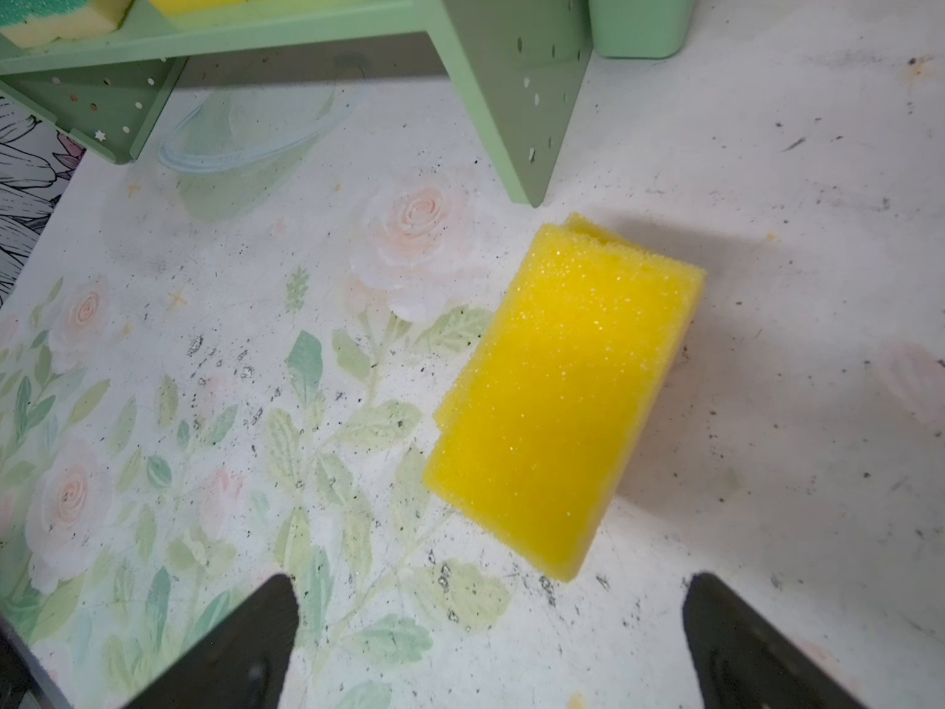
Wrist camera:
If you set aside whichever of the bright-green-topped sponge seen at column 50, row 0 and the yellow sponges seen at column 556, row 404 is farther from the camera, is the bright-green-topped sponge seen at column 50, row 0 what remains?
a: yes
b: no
b: no

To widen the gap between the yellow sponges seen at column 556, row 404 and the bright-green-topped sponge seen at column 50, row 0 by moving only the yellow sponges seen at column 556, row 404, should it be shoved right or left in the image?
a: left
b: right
b: right

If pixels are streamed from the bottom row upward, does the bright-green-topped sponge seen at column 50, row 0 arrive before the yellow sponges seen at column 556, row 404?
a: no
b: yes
a: no

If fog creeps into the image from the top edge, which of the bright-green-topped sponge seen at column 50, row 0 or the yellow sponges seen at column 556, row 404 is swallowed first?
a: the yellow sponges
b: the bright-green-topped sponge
b: the bright-green-topped sponge

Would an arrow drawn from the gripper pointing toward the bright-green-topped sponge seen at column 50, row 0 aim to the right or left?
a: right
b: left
b: left

